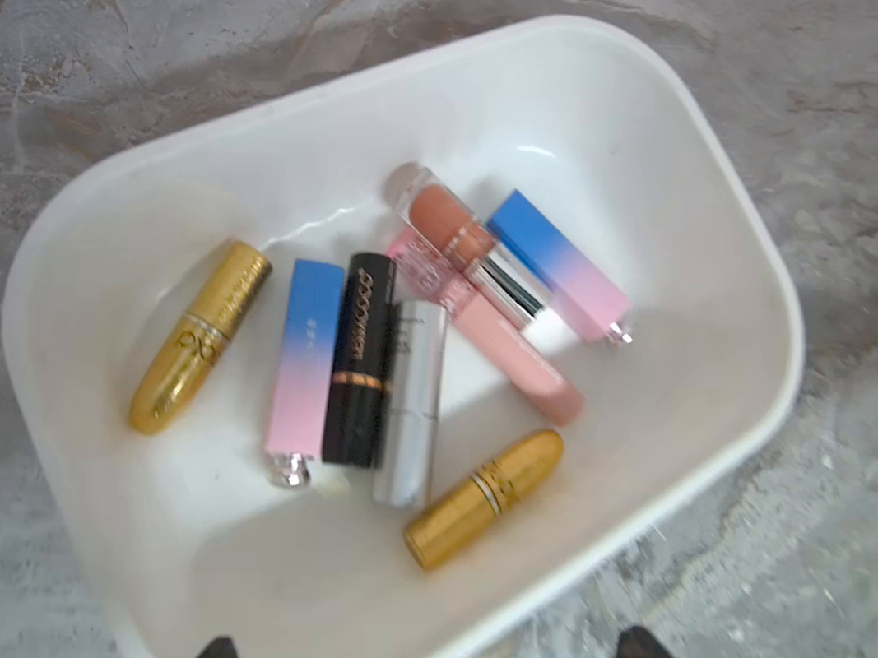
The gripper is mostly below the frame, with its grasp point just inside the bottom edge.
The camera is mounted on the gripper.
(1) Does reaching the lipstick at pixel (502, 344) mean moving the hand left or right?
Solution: My answer: right.
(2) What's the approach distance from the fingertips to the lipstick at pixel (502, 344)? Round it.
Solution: Something like 14 cm.
